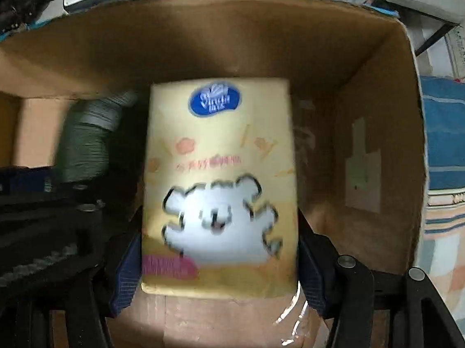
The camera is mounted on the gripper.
Q: Check whether the width of the pale yellow tissue pack at [219, 207] is under 7.6 centimeters. Return a boolean.
A: true
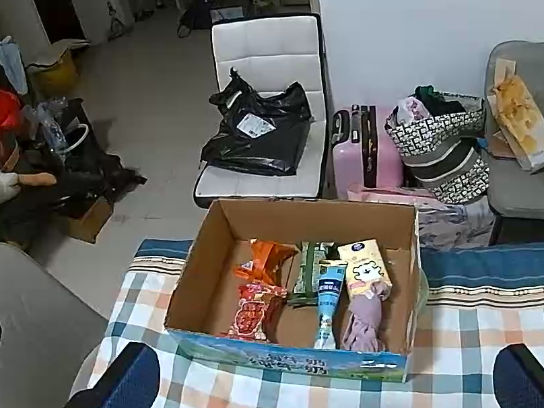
Q: Check whether the width of the pink suitcase at [367, 159] is under 30 centimeters. Return a boolean.
A: true
